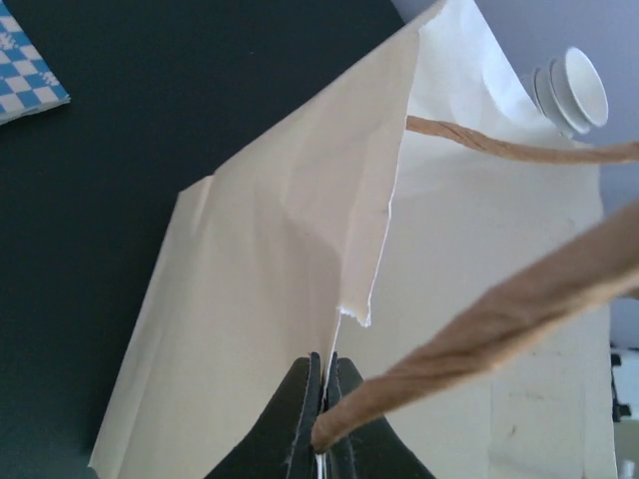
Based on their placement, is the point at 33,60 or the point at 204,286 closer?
the point at 204,286

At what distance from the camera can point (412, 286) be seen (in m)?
0.244

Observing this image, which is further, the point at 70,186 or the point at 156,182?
the point at 156,182

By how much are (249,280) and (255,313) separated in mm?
17

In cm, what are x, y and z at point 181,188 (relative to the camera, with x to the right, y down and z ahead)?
(-12.4, -4.8, 34.6)

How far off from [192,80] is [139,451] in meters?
0.317

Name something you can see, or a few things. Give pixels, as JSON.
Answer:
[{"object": "twine handle", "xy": [479, 329]}]

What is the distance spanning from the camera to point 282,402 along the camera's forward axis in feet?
0.221

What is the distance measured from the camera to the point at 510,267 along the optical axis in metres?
0.201

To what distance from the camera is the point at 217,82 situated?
39.0cm

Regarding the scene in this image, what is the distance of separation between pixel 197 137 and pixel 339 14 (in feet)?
0.947

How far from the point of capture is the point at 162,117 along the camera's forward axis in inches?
13.83

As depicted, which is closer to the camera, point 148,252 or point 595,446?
point 595,446

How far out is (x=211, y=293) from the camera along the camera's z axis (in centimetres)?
19.8

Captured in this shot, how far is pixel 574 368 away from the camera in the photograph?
163 millimetres

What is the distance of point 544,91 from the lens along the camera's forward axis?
1.338 feet

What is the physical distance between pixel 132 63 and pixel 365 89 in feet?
0.991

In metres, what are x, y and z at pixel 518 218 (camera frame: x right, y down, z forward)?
(0.102, -0.012, 0.200)
